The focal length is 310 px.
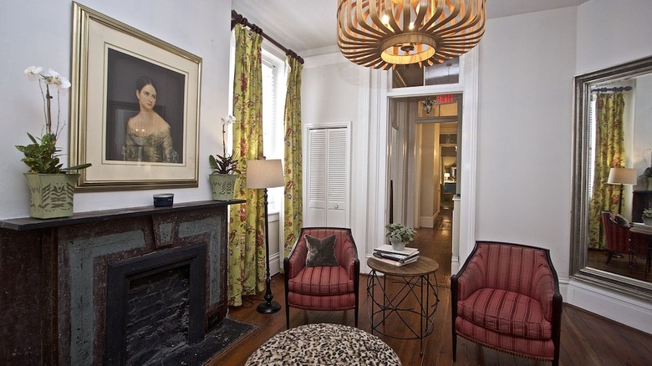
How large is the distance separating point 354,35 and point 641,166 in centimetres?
311

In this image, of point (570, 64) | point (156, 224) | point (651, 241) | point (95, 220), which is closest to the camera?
point (95, 220)

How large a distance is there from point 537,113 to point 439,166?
6.57m

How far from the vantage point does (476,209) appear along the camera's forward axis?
388 centimetres

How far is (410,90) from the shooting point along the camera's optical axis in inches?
166

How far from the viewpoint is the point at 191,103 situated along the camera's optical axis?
8.73ft

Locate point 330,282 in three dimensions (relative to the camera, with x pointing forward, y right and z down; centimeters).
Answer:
(275, 4, 87)

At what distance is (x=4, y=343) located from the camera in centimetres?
159

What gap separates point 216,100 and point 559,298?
3.11m

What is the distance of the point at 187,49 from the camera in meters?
2.64

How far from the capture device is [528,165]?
3656mm

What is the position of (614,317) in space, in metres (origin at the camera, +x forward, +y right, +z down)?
(3.08, 2.83, 1.31)

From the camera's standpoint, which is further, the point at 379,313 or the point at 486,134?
the point at 486,134

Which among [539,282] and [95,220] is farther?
[539,282]

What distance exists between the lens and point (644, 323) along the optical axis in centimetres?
287

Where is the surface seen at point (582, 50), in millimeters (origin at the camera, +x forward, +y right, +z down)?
(3414, 2783, -1439)

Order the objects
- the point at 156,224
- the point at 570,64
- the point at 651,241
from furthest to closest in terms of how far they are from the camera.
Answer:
the point at 570,64 > the point at 651,241 > the point at 156,224

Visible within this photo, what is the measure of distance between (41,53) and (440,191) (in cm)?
1005

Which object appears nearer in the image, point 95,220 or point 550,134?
point 95,220

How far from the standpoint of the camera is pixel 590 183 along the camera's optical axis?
11.0 feet

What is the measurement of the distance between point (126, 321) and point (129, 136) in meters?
1.26

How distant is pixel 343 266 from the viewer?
10.2 feet

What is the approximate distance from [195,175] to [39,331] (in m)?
1.39
